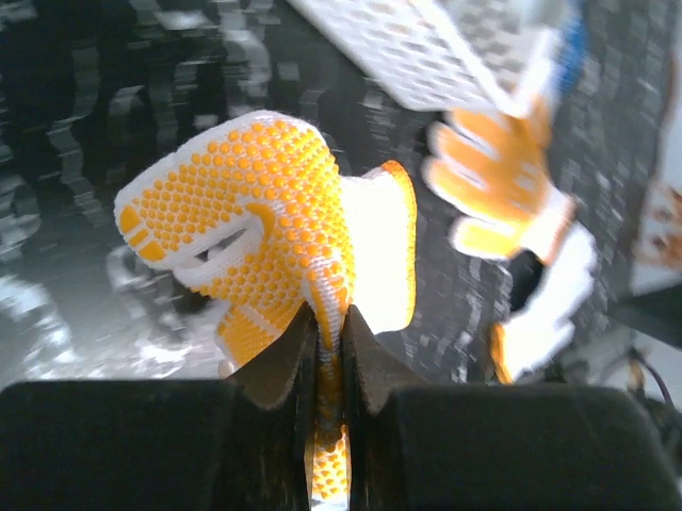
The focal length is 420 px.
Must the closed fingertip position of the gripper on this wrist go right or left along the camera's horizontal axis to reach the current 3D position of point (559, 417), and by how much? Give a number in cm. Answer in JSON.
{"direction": "right", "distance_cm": 1.8}

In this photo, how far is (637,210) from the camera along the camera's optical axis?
2.035 feet

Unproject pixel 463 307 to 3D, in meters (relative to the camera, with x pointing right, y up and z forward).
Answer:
(0.123, -0.045, 0.394)

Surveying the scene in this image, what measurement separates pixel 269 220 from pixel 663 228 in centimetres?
79.8

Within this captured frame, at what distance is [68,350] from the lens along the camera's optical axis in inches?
7.91

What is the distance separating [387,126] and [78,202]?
0.199 m

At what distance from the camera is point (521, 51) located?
0.834 feet

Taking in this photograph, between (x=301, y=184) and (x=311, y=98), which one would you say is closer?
(x=301, y=184)

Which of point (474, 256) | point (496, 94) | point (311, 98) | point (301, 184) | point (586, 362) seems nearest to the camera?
point (301, 184)

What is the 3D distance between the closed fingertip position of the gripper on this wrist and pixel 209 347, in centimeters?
12.5

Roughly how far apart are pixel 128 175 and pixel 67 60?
5.3 cm

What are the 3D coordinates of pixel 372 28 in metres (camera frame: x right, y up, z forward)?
(0.021, 0.125, 0.225)

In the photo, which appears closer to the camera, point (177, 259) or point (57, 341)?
point (177, 259)

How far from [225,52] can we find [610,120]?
0.495 metres

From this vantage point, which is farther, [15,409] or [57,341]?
[57,341]

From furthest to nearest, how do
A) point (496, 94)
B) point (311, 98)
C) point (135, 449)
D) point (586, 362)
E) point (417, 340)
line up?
1. point (586, 362)
2. point (417, 340)
3. point (311, 98)
4. point (496, 94)
5. point (135, 449)

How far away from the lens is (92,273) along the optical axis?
0.659 ft

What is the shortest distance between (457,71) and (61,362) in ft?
0.827

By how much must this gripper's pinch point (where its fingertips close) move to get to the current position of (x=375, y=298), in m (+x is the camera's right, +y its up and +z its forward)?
(0.017, 0.004, 0.011)

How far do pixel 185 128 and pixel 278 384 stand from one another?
17.7cm

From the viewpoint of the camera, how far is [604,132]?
1.657 ft

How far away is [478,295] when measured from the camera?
1.333 feet

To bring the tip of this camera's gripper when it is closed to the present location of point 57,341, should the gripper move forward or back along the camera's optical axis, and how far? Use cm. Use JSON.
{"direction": "forward", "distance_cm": 4.8}

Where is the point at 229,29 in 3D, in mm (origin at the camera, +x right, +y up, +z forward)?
(-54, 121, 217)

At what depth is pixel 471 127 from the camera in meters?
0.338

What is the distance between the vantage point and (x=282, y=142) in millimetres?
119

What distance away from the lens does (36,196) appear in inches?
7.15
